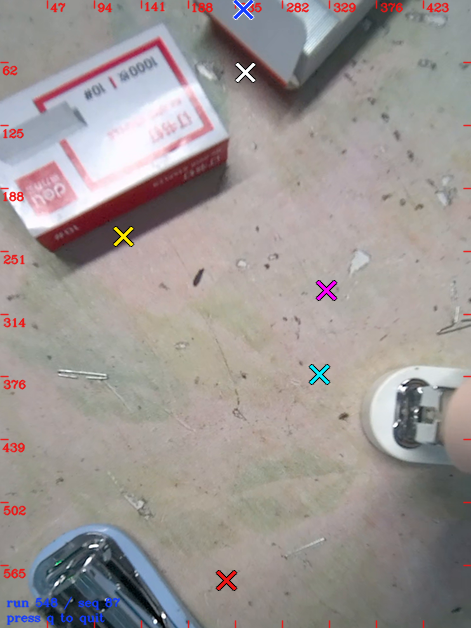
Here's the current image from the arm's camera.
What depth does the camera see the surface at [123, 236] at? 126 millimetres
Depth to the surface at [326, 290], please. 127 millimetres
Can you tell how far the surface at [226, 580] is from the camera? 111 millimetres
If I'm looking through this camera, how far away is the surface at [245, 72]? 136 millimetres
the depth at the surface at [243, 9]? 124 millimetres
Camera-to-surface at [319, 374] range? 123 millimetres
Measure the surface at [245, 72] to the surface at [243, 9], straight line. 15 millimetres
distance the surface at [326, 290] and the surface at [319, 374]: 24 millimetres
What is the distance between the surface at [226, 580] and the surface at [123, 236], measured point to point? 102 millimetres
